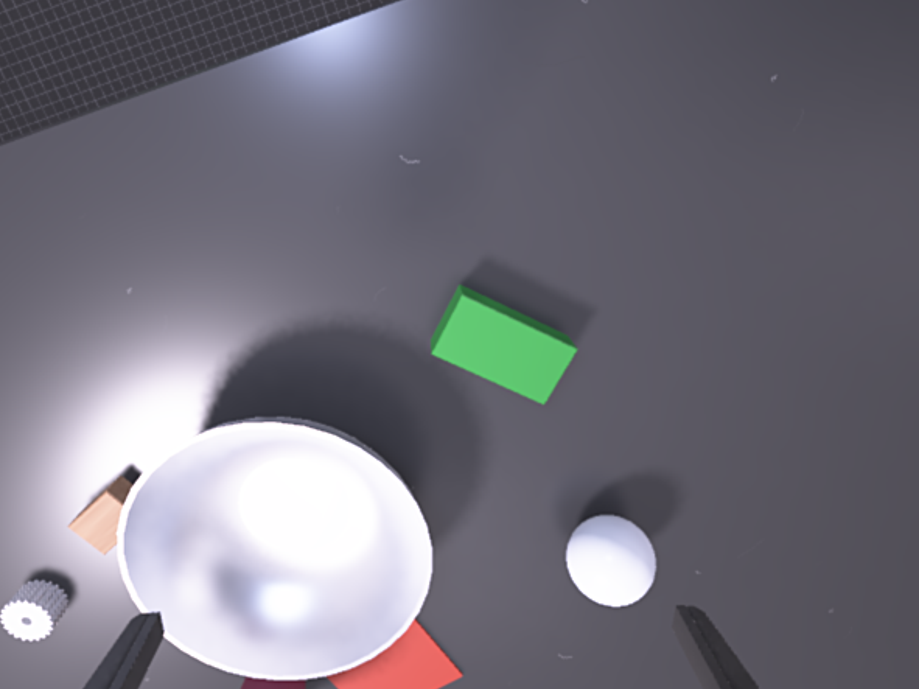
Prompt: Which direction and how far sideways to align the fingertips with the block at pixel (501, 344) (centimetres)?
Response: Right: 5.0 cm

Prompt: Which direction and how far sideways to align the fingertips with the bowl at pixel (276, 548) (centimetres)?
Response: Left: 10.0 cm

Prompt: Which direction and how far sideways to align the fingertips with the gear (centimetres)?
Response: Left: 26.8 cm

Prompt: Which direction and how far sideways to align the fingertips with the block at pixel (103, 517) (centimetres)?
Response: Left: 20.7 cm

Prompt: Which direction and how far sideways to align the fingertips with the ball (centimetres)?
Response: Right: 12.2 cm

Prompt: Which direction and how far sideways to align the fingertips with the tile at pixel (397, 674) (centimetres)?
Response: Left: 1.6 cm

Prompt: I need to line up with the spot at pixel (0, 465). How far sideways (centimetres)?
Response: Left: 28.1 cm

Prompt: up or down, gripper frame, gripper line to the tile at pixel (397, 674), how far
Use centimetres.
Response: Down: 32.2 cm

